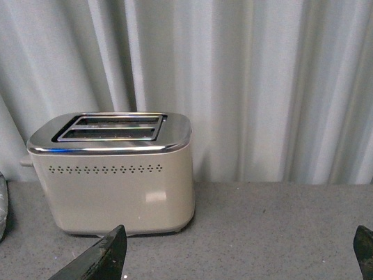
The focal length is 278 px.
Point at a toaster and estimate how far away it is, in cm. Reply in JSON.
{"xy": [115, 175], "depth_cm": 41.8}
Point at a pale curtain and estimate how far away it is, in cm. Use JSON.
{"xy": [302, 84], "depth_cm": 57.8}
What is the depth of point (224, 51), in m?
0.53
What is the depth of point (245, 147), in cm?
67.1
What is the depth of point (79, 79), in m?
0.54
